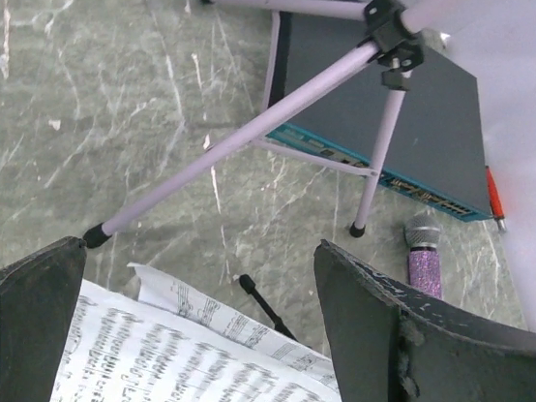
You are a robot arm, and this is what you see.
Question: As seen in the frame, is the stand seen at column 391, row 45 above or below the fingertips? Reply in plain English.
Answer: The stand seen at column 391, row 45 appears above the fingertips in the frame.

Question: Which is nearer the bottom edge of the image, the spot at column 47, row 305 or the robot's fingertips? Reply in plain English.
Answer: The spot at column 47, row 305 is closer to the bottom edge than the robot's fingertips.

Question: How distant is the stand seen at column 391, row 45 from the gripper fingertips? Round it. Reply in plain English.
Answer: Straight-line range from the fingertips to the stand seen at column 391, row 45: 24 cm.

